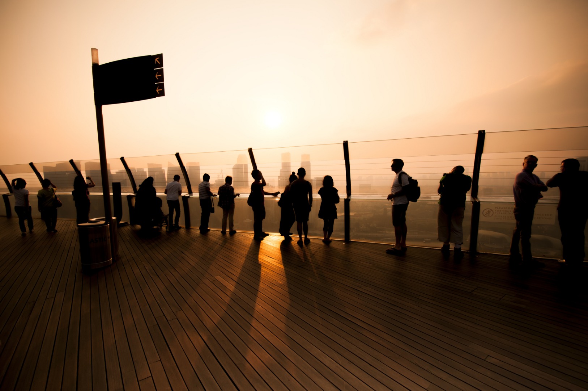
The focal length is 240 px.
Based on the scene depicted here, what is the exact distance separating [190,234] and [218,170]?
204cm

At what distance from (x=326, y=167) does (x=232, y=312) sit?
13.7 ft

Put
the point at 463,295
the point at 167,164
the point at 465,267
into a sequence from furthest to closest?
the point at 167,164, the point at 465,267, the point at 463,295

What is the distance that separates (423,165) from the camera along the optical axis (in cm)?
527

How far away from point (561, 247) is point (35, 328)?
7.66 m

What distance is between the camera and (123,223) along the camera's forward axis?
8.53 metres

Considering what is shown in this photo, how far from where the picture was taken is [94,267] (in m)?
4.17

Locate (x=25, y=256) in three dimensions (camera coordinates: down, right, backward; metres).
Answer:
(1.26, -5.57, -5.06)

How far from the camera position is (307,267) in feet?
13.9

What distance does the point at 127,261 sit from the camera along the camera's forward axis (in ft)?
15.5

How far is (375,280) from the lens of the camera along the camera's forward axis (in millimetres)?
3639

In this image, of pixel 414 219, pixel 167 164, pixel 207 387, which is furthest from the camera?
pixel 167 164

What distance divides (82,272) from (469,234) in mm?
7236

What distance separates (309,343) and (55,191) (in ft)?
42.1

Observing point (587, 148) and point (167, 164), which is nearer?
point (587, 148)

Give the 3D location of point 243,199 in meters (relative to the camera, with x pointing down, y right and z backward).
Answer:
(0.11, -1.51, -7.34)

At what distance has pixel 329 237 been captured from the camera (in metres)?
5.96

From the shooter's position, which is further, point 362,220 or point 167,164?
point 167,164

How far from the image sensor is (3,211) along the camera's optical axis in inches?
428

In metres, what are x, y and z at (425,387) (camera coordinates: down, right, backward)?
(1.37, 0.94, -1.74)

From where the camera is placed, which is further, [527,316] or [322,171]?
[322,171]

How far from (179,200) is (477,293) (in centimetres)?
796

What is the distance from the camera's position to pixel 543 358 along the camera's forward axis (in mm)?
2025
